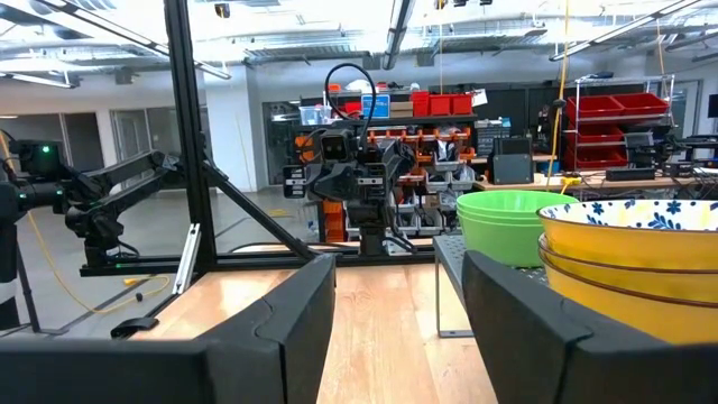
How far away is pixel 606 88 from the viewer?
16.076ft

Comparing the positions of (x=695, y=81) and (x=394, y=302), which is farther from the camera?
(x=695, y=81)

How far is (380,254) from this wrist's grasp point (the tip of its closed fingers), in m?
0.695

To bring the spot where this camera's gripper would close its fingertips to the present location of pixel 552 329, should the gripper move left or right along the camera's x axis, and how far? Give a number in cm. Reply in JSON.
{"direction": "right", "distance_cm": 2.3}

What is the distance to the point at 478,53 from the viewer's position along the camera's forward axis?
5219 mm

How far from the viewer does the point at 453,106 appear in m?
2.402

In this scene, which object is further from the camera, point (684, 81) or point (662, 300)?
point (684, 81)

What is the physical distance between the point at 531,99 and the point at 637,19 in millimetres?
1496

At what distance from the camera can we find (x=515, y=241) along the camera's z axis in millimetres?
358

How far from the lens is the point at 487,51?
5.192 m

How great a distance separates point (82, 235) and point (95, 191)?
0.105m

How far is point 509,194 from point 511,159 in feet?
7.236

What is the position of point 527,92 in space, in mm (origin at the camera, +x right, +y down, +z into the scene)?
(2344, -1602, 5040)

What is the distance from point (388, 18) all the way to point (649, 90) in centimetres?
364.0

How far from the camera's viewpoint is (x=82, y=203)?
0.792m

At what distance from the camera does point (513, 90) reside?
507.5 centimetres

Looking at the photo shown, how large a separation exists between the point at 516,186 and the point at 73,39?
5478 mm

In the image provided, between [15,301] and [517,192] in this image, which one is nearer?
[517,192]

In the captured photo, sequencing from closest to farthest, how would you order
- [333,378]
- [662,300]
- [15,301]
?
[662,300] → [333,378] → [15,301]

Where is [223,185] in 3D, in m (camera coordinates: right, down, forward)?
(-0.295, -0.045, 0.777)

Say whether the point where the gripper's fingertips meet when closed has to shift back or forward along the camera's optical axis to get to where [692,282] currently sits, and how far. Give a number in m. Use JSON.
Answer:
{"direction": "forward", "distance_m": 0.049}

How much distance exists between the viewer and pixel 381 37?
16.511ft

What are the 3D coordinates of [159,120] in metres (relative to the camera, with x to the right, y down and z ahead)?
(-2.900, -1.242, 5.173)

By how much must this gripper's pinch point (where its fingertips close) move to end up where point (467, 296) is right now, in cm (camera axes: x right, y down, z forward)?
(1.9, 0.7, -0.9)

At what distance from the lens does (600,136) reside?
457.5 centimetres

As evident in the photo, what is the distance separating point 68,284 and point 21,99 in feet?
11.549

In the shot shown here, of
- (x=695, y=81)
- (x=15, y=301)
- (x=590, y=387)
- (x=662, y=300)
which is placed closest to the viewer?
(x=590, y=387)
